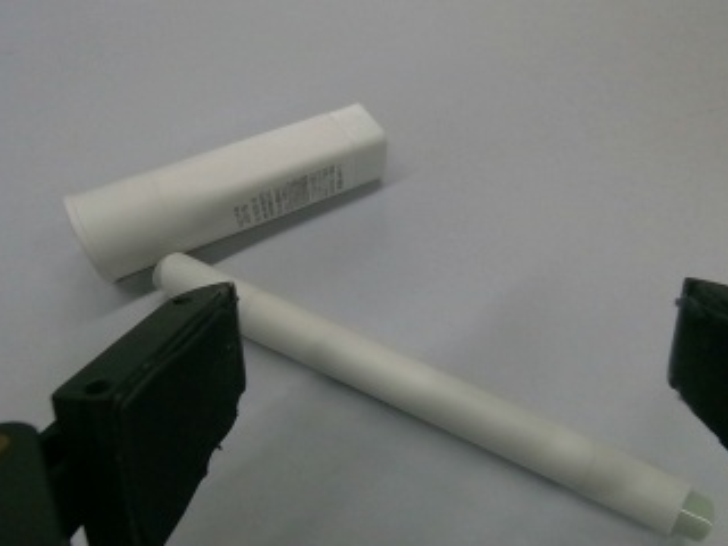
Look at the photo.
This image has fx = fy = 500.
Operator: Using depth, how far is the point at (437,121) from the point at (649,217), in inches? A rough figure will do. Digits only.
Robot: 3
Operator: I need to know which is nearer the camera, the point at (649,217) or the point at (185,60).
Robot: point at (649,217)
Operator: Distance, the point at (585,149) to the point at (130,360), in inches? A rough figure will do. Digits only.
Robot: 7
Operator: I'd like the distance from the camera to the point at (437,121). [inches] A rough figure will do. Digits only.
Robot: 7
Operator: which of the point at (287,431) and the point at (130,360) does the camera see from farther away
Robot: point at (287,431)
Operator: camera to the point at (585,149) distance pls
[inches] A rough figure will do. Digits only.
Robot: 7
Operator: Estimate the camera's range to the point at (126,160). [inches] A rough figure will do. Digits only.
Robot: 7
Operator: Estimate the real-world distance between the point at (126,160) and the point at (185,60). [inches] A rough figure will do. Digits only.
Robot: 2
